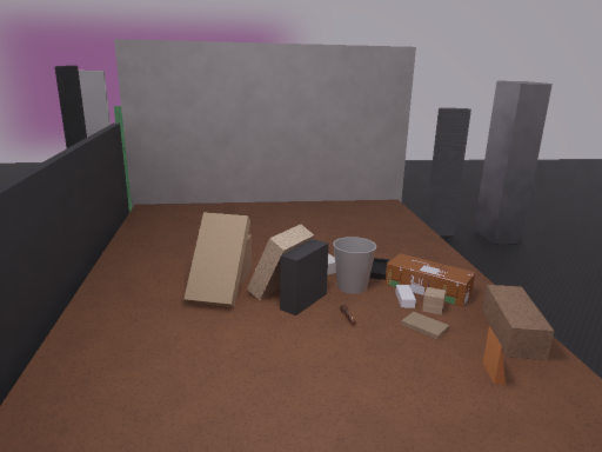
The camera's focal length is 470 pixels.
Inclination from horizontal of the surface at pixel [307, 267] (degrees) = 90
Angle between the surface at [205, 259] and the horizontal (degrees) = 48
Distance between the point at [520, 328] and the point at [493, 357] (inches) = 3.0
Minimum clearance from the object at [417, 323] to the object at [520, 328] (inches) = 3.1
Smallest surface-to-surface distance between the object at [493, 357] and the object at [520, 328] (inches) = 1.2
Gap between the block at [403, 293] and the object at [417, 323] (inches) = 1.2
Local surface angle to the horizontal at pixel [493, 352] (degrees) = 90
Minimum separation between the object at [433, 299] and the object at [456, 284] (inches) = 0.8
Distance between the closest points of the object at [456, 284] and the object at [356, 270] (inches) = 1.4
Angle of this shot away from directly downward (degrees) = 70
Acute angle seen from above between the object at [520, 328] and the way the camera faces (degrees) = 5
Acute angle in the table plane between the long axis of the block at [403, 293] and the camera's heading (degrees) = 0
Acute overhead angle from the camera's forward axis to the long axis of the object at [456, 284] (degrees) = 57
